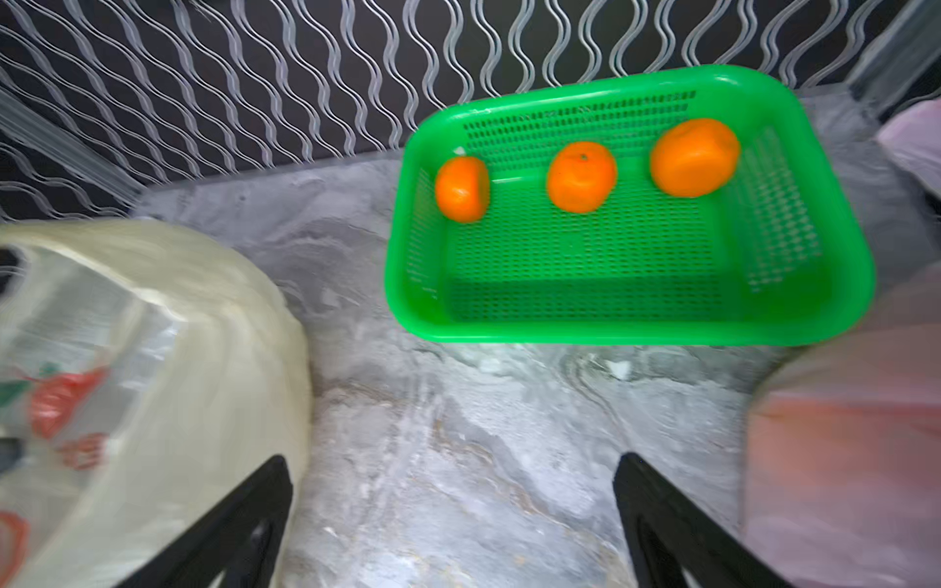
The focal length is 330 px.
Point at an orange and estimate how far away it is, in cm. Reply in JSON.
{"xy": [694, 156], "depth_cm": 33.3}
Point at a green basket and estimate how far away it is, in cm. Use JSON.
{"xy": [746, 264], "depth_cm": 33.0}
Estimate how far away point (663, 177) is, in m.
0.361
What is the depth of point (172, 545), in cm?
6.5
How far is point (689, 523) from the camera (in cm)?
6.8
